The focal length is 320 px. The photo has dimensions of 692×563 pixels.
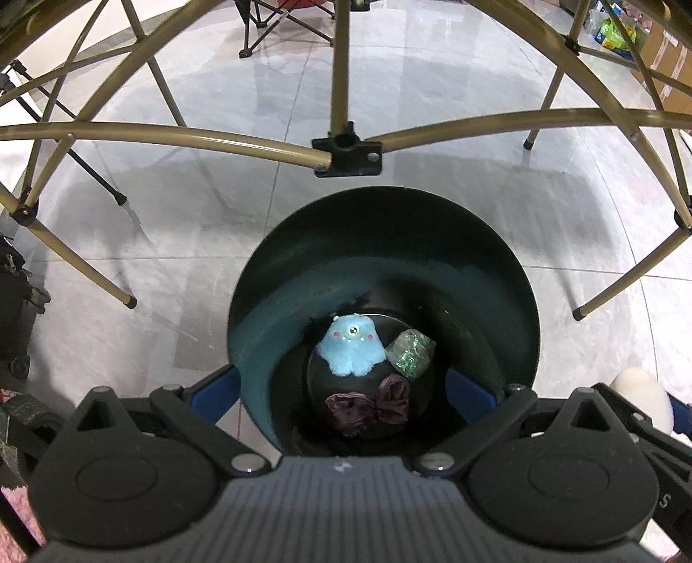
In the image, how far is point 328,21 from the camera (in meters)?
0.952

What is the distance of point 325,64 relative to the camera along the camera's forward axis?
794 millimetres

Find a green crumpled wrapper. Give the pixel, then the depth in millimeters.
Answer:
(410, 351), 417 millimeters

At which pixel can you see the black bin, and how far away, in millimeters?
(384,242), 306 millimeters

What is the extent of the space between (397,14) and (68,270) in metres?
1.496

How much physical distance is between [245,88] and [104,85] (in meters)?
0.776

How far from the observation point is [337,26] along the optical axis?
0.729ft

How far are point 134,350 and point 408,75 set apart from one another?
94.7 centimetres

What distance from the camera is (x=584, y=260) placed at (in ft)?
1.716

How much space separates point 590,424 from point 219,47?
140.2 centimetres

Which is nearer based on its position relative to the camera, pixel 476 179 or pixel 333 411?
pixel 333 411

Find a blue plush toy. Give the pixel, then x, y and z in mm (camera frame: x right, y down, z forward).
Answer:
(351,345), at (10, 75, 435)

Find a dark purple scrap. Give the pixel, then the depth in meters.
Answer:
(368, 406), 0.410 meters

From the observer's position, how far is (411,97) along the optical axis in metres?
0.712

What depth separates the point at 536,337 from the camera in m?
0.195

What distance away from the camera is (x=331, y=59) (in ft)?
2.643

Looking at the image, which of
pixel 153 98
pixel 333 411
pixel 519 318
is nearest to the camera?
pixel 519 318

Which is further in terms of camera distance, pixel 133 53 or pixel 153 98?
pixel 153 98

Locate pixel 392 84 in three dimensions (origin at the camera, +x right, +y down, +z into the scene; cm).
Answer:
(12.9, -55.4, 73.9)

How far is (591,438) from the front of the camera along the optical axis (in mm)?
56

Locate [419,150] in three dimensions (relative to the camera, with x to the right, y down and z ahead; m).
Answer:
(0.159, -0.295, 0.631)
